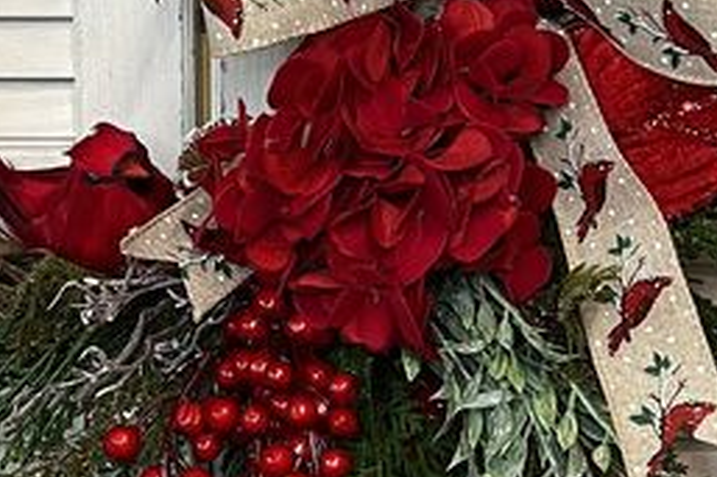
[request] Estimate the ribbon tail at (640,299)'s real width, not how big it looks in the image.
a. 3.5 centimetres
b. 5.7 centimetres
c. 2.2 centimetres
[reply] b
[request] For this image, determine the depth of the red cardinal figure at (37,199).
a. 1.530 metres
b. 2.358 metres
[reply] a
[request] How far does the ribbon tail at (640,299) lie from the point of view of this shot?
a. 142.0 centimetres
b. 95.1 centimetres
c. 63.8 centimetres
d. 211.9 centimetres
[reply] a
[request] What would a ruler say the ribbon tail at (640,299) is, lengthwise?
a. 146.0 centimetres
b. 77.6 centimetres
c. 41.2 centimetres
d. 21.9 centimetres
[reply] d
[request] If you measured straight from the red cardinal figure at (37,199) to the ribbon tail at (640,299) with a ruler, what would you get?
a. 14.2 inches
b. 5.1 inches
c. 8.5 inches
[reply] a
